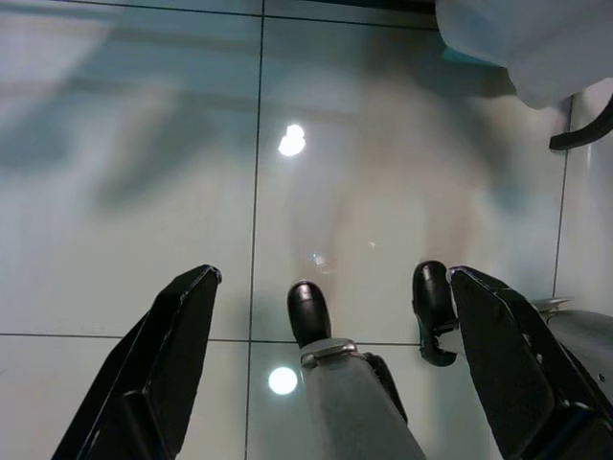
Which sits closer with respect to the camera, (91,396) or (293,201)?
(91,396)

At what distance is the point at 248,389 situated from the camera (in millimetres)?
694

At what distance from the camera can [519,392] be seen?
7.8cm

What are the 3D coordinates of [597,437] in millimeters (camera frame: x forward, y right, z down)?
(74, 54, 40)

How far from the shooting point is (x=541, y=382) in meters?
0.071

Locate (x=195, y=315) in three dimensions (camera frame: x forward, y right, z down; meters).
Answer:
(0.093, -0.028, 0.021)

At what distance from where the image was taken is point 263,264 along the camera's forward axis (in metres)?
0.688

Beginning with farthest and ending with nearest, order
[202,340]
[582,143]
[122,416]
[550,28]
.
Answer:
[582,143], [550,28], [202,340], [122,416]

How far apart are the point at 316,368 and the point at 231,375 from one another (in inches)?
14.65

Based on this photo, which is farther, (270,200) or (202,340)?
(270,200)

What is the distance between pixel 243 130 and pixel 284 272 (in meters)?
0.262

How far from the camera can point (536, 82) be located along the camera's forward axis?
511 mm

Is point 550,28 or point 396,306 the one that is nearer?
point 550,28

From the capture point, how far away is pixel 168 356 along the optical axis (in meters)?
0.076

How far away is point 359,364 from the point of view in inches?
14.15

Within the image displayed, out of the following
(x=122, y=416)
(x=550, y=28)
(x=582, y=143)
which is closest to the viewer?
(x=122, y=416)

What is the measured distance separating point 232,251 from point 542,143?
0.613m

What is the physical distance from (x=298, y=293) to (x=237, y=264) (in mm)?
119

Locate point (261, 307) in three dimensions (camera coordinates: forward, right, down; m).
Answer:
(0.688, -0.091, 0.140)

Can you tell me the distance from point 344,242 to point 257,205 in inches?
6.61

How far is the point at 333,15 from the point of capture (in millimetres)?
704

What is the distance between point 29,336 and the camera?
26.90 inches

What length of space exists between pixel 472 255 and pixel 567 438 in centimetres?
69.3
